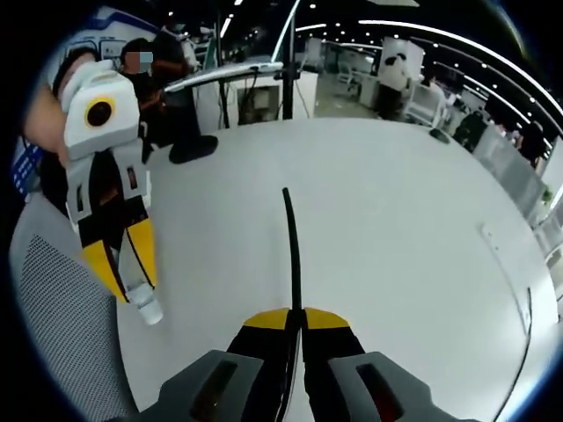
### Estimate, in the real 3D scene, the distance from the spot at pixel (352,112) to the spot at pixel (314,92). No need to be exact.
Somewhere around 62 inches.

### Estimate, in the real 3D scene, the distance from the spot at pixel (201,316) to the spot at pixel (240,251). No need to be exact.
Somewhere around 3 inches.

### Estimate, in the real 3D scene, the distance from the spot at pixel (233,208) to the spot at pixel (260,289). No need to be exact.
Somewhere around 4 inches.

### What is the range offset of the spot at pixel (352,112) behind the spot at pixel (240,251)? No need to be exact.
The spot at pixel (352,112) is farther by 99 inches.

### Depth reading at the spot at pixel (314,92)? No need to be exact.
Around 59 inches.

### Find the depth of the spot at pixel (391,192). No need to be exact.
Looks like 10 inches.

### Compute the depth of the spot at pixel (233,208) in camera coordinates. No need to be exact.
Somewhere near 9 inches.

### From the viewpoint of this shot, is the spot at pixel (260,289) under 10 inches away? Return a boolean.
true

